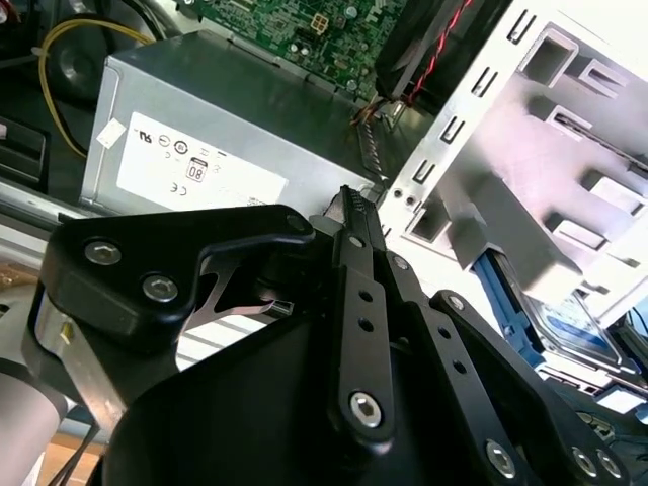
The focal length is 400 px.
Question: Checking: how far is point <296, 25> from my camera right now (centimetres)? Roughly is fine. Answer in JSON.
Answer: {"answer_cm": 29}

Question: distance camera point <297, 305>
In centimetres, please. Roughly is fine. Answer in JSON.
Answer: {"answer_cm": 11}

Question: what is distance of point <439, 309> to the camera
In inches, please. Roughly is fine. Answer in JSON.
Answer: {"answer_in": 5}

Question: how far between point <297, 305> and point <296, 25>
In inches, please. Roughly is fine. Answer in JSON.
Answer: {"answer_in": 10}

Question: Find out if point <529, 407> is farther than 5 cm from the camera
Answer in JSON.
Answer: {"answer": true}

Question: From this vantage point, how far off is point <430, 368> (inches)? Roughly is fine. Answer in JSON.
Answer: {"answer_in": 3}

